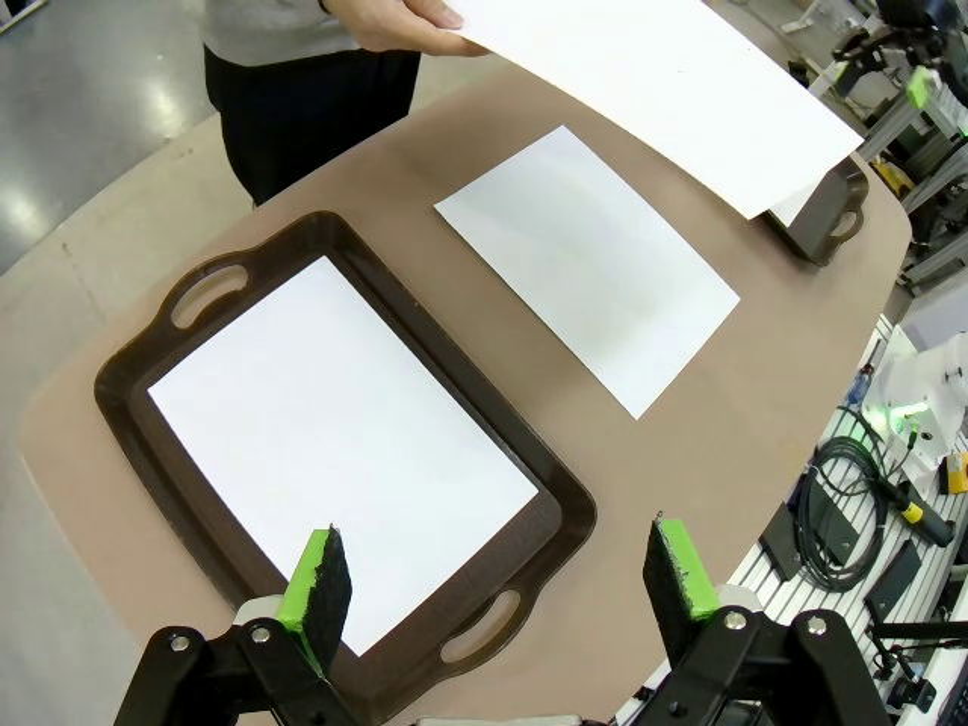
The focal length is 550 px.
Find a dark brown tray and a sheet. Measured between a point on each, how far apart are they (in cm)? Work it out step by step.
Dark brown tray: pixel (378, 681), depth ≈ 40.0 cm
Sheet: pixel (569, 235), depth ≈ 56.5 cm
Difference across the image ≈ 44.0 cm
Depth difference = 56.5 - 40.0 = 16.5 cm
Distance = √(difference across the image² + depth difference²) = √(44.0² + 16.5²) = 47.0 cm
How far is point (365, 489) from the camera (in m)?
0.446
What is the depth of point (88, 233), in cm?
133.1
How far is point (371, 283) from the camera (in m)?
0.498
